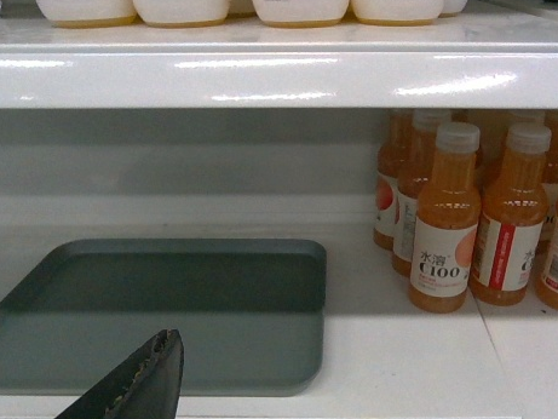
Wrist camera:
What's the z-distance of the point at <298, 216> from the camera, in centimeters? roughly 66.6 cm
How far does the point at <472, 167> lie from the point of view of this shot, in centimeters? roughly 44.5 cm
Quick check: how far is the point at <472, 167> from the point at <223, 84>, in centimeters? roughly 27.7 cm
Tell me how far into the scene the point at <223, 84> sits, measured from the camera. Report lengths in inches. roughly 10.6 in
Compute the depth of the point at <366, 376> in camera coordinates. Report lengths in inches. roughly 16.9 in
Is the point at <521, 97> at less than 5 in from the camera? no
